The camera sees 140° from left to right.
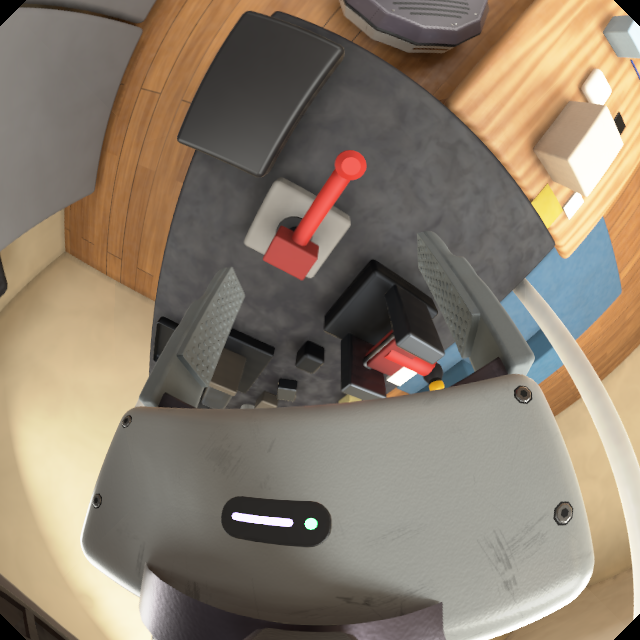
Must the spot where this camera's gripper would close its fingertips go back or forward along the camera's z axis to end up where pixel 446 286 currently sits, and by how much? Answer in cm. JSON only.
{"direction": "back", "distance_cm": 4.9}

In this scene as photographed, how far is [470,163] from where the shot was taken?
12.28 inches

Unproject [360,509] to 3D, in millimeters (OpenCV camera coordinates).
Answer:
(6, 29, 32)

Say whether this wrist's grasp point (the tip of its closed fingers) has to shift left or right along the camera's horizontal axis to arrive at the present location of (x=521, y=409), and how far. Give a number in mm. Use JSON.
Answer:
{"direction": "right", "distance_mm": 35}

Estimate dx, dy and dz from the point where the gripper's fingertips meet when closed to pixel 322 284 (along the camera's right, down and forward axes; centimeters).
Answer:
(0.2, -3.5, 33.8)

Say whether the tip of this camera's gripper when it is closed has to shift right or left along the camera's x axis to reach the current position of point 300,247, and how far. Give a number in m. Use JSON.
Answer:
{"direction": "left", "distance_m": 0.026}

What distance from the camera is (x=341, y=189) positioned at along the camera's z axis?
0.268 metres

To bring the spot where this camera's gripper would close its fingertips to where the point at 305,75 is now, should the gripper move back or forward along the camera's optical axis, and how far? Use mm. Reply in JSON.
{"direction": "forward", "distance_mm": 76}

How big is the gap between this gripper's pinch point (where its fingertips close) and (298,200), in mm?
244

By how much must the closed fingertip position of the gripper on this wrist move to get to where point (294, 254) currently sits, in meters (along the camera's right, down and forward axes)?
(-0.034, -0.049, 0.169)

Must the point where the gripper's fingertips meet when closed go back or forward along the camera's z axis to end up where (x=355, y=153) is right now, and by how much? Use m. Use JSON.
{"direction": "forward", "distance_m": 0.091}

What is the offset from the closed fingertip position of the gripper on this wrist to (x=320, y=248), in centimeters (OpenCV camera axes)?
(-0.2, -7.9, 24.8)

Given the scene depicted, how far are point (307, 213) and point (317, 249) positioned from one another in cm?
5.4

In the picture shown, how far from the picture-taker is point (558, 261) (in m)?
1.043

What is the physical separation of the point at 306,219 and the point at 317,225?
0.050 ft

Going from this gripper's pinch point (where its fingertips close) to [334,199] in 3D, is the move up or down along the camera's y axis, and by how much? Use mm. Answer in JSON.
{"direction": "up", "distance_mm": 107}

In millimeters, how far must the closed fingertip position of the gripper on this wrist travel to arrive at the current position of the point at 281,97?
267

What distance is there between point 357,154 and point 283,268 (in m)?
0.165

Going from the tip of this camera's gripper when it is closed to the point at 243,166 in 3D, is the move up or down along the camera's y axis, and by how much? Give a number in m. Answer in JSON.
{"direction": "up", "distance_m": 0.176}

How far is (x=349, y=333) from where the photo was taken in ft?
1.588
